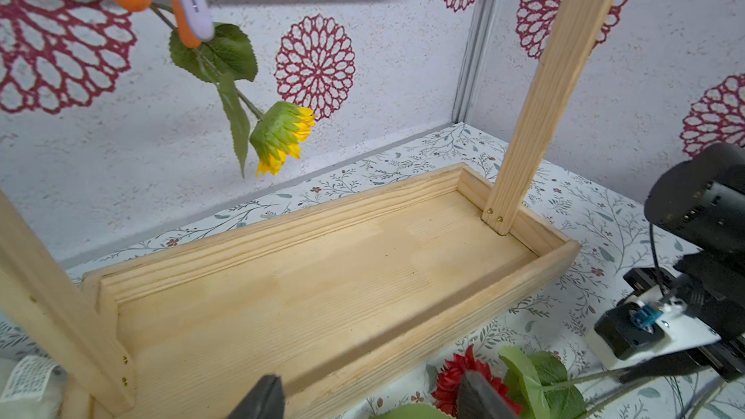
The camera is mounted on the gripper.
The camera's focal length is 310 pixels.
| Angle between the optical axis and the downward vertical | 53 deg |
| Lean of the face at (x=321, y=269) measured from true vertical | 87 deg |
